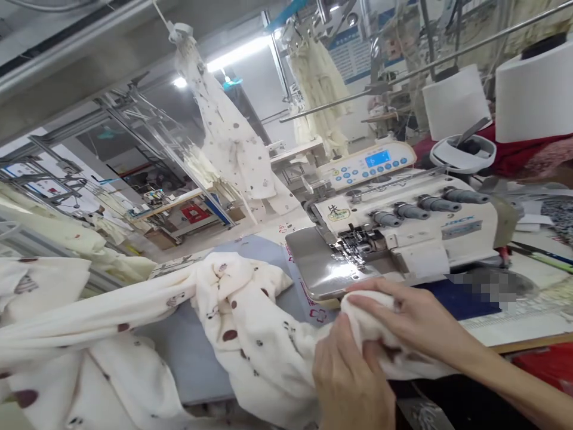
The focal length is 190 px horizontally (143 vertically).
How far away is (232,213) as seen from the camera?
8.446 ft

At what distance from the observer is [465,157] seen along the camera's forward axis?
0.325 metres

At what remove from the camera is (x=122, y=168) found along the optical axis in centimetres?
673.5

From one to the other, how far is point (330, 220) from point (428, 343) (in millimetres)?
192

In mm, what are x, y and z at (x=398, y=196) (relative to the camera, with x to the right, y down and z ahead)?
(162, -36, 310)

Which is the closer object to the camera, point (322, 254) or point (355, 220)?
point (355, 220)

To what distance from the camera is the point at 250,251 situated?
2.176 feet

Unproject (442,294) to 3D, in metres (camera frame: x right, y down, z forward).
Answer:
(0.256, 0.179, 0.362)

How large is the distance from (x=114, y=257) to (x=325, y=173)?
0.871 m

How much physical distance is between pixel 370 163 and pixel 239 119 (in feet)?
2.701

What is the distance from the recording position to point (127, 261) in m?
0.702

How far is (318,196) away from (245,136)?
2.780 feet

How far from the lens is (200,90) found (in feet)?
2.680

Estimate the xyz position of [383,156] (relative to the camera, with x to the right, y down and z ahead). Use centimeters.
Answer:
(15.9, -13.2, 35.0)

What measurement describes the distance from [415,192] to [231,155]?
89.2 centimetres

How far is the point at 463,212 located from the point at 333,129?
55.71 inches

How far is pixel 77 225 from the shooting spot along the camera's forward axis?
0.574m

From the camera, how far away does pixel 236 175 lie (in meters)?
1.090

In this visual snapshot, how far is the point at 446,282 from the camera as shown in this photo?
374 millimetres
